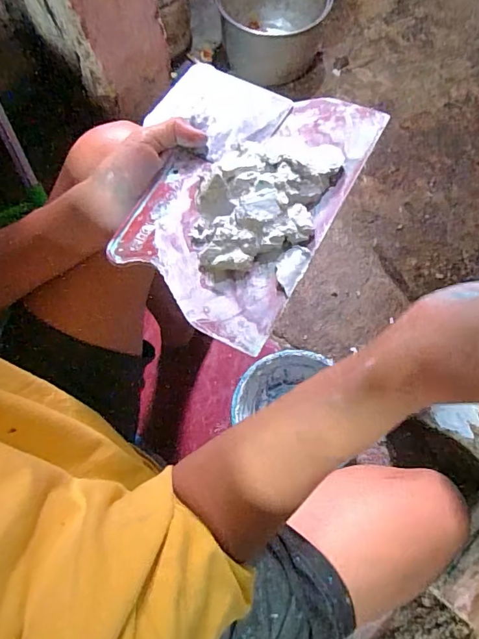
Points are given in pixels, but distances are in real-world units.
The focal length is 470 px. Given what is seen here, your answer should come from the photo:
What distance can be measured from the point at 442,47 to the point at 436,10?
13.0cm

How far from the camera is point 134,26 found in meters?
0.74

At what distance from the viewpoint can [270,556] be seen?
46.7cm

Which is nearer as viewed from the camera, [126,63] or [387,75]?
[126,63]

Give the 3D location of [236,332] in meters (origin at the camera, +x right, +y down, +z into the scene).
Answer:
(-0.002, 0.009, 0.310)

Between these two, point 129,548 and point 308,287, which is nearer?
point 129,548

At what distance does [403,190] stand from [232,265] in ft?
2.55

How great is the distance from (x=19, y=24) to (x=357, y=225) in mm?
719

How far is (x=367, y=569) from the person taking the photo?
0.47 m

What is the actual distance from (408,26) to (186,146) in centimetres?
106.1

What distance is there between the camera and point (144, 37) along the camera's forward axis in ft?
2.49

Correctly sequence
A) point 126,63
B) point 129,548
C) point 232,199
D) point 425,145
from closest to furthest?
point 129,548, point 232,199, point 126,63, point 425,145

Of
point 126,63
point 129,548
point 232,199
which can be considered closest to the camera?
point 129,548

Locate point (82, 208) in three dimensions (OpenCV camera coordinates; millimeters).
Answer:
(-131, -92, 388)

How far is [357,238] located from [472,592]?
629 mm

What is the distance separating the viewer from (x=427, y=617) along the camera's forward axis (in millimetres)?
597

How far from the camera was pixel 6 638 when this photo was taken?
0.618ft

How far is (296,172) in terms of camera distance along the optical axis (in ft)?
1.06

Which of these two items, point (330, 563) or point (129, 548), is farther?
point (330, 563)

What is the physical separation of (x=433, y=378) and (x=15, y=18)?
957 mm

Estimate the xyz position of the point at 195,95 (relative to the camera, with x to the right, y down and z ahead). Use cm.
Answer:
(-3.7, -19.1, 39.7)

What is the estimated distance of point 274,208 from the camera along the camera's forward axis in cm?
32.0

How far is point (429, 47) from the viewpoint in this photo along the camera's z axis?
3.654ft
